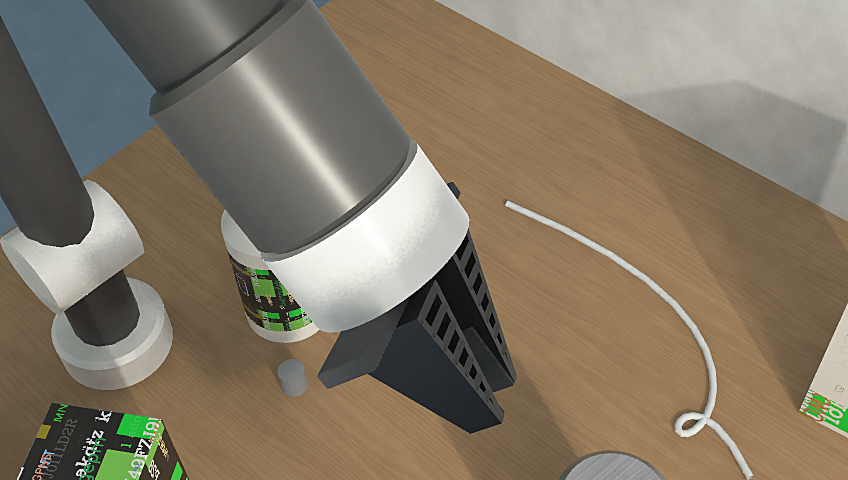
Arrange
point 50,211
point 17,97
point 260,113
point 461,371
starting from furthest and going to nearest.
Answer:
point 50,211
point 17,97
point 461,371
point 260,113

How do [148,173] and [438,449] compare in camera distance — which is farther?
[148,173]

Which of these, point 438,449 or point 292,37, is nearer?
point 292,37

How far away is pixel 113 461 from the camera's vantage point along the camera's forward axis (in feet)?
1.710

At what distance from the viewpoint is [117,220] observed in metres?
0.705

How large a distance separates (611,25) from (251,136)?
645mm

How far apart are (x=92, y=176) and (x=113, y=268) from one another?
231mm

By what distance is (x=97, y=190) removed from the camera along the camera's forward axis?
0.710 metres

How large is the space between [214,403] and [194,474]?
5.6 cm

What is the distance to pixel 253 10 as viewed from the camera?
310 mm

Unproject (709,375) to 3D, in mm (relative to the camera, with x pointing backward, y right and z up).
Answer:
(-772, 202, -96)

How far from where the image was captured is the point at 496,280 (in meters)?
0.836

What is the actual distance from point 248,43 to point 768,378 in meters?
0.573

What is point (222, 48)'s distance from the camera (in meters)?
0.306

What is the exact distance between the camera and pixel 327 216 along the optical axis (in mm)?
318

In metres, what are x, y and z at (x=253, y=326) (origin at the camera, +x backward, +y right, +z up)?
(-0.809, -0.126, -0.064)

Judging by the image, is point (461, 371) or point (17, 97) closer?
point (461, 371)

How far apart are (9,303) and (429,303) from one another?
598 mm

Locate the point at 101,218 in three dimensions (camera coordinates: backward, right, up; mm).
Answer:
(-701, -207, 14)

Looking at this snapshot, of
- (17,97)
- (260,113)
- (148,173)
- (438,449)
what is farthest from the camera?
(148,173)

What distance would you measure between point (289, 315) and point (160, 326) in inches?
3.65

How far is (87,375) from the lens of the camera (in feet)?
2.527

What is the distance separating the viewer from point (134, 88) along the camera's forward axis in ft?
6.127
